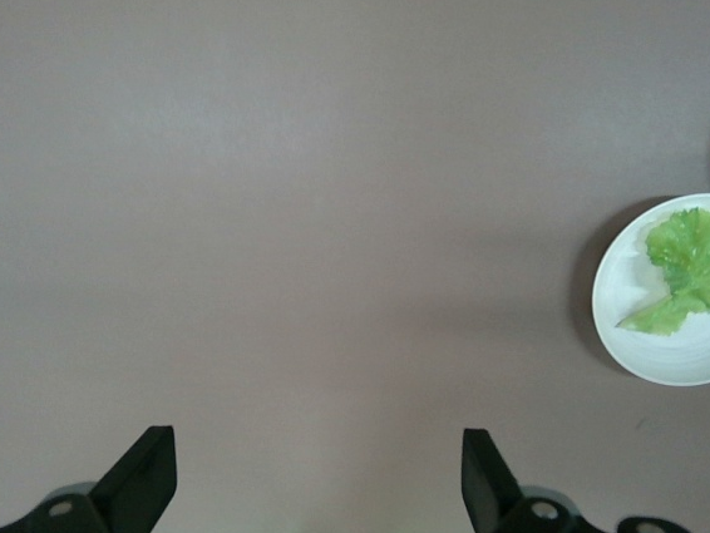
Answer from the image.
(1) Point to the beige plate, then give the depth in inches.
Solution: <646, 341>, 23.0 inches
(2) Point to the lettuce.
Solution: <694, 269>
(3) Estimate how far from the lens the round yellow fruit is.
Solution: round yellow fruit not visible
